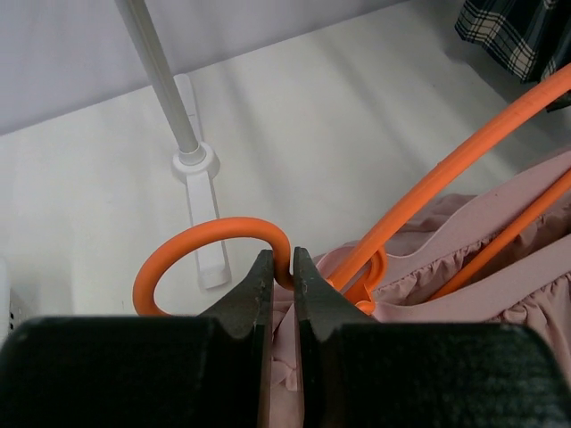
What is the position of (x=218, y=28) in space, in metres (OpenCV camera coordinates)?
(-0.114, -0.304, 0.562)

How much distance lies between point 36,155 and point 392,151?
1.749ft

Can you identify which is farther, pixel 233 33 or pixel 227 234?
pixel 233 33

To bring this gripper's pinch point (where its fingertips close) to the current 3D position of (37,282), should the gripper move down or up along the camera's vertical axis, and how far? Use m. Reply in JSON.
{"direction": "down", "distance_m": 0.064}

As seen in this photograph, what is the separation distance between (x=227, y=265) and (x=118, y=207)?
0.18 meters

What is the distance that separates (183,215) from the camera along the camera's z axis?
43.8cm

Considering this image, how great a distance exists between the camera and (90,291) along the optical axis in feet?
1.29

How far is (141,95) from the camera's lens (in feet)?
1.90

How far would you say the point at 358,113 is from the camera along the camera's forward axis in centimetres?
49.6

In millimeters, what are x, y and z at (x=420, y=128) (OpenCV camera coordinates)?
(181, -116, 468)

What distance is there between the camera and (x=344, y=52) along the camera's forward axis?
1.886ft

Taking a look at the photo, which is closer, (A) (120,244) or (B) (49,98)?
(A) (120,244)

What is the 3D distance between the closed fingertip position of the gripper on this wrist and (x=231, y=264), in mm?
254

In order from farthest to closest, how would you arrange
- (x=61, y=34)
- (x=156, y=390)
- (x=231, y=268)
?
(x=61, y=34) > (x=231, y=268) > (x=156, y=390)

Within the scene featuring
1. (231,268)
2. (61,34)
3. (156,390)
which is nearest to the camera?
(156,390)

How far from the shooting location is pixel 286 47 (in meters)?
0.60

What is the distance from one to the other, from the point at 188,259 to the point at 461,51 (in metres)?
0.52

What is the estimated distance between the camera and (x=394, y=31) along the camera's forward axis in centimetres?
59.1

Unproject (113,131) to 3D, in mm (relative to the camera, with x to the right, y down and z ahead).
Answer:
(-272, -130, 539)

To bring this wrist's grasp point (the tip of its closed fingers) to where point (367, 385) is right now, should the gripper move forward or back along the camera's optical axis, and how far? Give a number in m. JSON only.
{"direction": "back", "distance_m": 0.118}

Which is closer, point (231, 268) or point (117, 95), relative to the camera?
point (231, 268)

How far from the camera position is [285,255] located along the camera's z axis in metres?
0.13

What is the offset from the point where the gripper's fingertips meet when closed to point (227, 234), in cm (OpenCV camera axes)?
(-1.9, -1.1, -3.1)

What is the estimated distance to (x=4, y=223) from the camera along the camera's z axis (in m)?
0.47

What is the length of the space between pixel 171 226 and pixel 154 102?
9.78 inches

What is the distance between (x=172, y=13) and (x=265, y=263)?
1.771 feet

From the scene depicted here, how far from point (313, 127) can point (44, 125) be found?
0.45 meters
